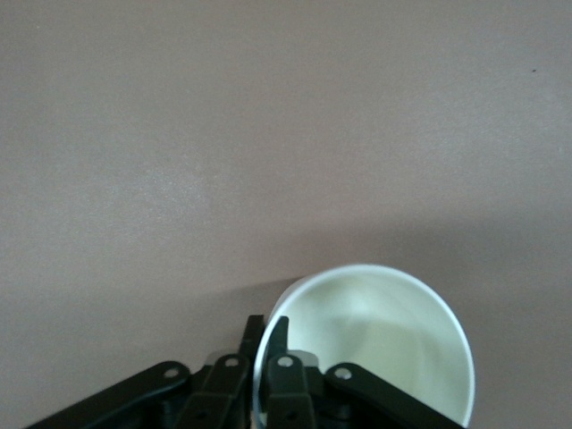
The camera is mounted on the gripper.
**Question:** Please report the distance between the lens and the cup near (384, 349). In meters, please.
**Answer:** 0.184 m

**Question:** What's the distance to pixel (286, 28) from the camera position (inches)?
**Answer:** 7.8 in

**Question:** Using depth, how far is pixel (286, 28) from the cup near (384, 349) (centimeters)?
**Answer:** 18.8 cm

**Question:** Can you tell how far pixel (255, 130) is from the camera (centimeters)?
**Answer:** 19.8 cm

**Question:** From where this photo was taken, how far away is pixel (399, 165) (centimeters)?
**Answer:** 20.0 cm

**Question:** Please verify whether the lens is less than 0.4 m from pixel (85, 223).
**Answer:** yep

